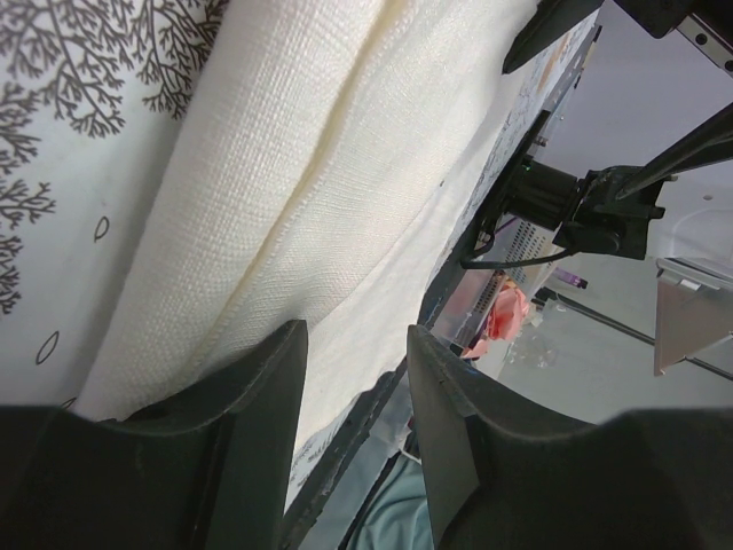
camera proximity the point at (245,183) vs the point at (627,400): The point at (245,183)
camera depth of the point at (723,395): 2.657 m
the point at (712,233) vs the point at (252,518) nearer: The point at (252,518)
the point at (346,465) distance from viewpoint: 0.393 m
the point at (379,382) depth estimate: 0.356 m
